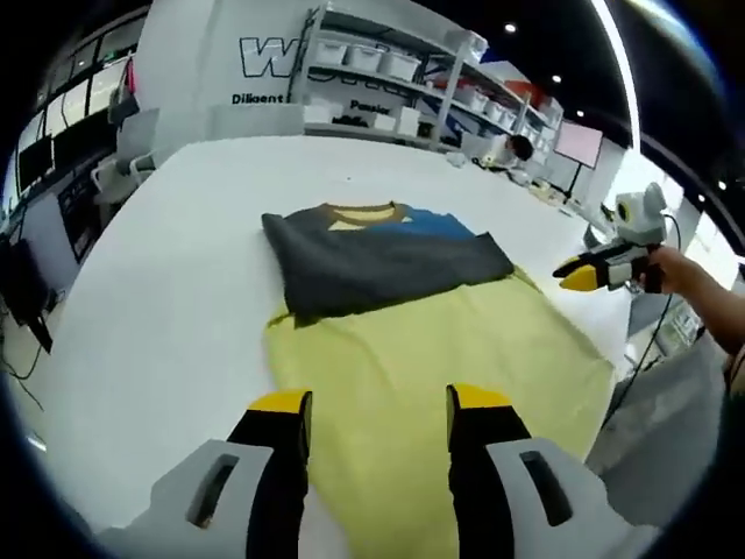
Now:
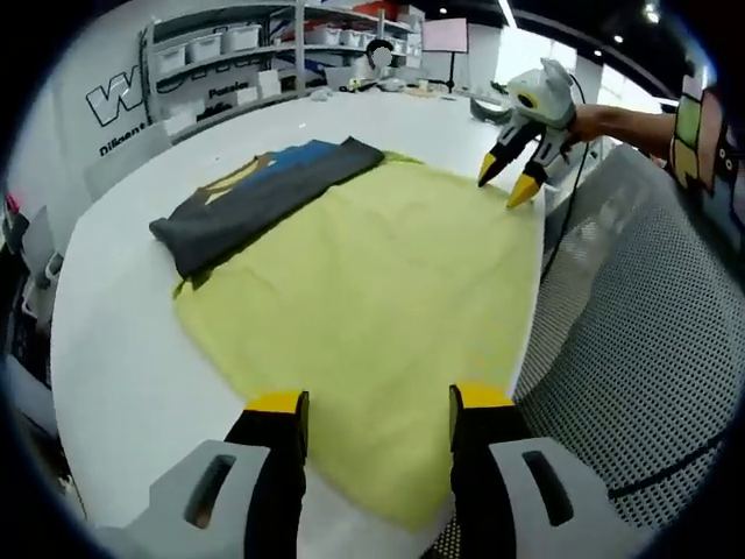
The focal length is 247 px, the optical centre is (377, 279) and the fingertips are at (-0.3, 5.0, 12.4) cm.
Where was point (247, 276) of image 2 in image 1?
[360, 348]
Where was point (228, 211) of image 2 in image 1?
[357, 257]
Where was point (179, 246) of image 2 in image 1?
[296, 269]
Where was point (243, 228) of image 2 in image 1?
[372, 291]
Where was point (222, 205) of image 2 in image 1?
[352, 245]
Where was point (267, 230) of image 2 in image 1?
[393, 303]
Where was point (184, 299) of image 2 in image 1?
[280, 333]
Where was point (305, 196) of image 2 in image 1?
[438, 284]
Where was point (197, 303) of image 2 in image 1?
[295, 347]
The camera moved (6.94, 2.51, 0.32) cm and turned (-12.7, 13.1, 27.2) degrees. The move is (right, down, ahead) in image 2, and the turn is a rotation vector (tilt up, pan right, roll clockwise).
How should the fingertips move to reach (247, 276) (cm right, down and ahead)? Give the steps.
Same point in image 1: (360, 348)
Lens distortion: too large to triangulate
Depth by eye ≈ 18.2 cm
Right of the camera ≈ -10.7 cm
Down from the camera ≈ -0.2 cm
From the fingertips = (right, down, depth) - fingertips = (-10.7, -0.2, 18.2) - (-0.3, 5.0, 12.4) = (-10.4, -5.2, 5.8) cm
Between the fingers? no
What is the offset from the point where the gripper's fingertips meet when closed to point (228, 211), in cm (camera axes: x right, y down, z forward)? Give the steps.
Same point in image 1: (357, 257)
Lens distortion: too large to triangulate
Depth by eye ≈ 23.9 cm
Right of the camera ≈ -17.1 cm
Down from the camera ≈ -7.8 cm
From the fingertips = (right, down, depth) - fingertips = (-17.1, -7.8, 23.9) - (-0.3, 5.0, 12.4) = (-16.8, -12.8, 11.5) cm
Between the fingers? no
